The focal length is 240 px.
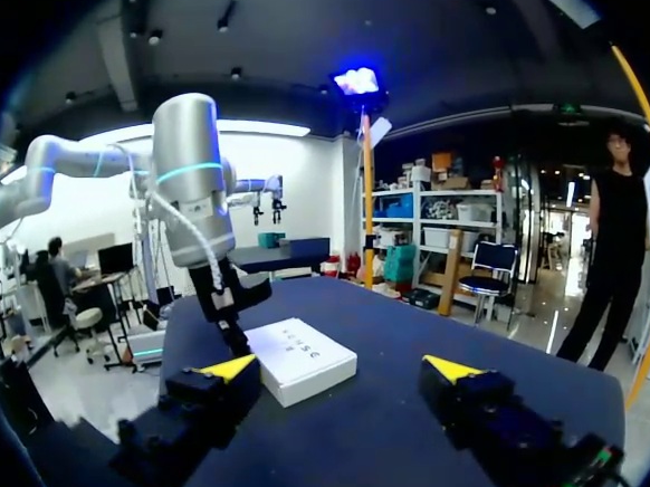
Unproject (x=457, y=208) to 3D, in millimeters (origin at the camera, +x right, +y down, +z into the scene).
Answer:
(1515, -444, 2382)

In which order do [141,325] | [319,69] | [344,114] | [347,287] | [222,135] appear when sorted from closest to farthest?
[347,287] → [141,325] → [319,69] → [222,135] → [344,114]

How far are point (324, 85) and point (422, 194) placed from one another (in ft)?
7.304

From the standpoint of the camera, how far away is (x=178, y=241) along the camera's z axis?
0.828 feet

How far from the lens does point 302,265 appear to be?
171.5 centimetres

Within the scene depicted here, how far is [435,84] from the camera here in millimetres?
2248

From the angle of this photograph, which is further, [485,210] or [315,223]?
[315,223]

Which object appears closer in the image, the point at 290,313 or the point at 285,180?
the point at 290,313

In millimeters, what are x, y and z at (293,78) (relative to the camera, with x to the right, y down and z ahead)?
(-501, -2466, 2830)

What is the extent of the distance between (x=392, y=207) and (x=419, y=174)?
68.5 cm

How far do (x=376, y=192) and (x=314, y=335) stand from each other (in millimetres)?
3345

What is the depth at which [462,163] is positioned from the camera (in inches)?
88.01

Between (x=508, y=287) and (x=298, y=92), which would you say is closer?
(x=508, y=287)

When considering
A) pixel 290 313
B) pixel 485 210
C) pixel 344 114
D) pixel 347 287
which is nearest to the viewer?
pixel 290 313

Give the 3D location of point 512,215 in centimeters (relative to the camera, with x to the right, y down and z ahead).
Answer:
(216.5, -40.7, 208.5)

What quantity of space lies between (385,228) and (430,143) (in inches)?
60.02

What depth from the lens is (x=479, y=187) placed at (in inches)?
83.08

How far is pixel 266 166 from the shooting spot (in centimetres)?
340.1

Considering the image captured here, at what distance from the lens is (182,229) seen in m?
0.248

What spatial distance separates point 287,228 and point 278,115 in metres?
1.837

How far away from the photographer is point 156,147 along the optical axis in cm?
22.9

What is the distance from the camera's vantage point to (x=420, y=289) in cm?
275.6

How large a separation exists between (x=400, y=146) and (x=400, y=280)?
7.424 feet
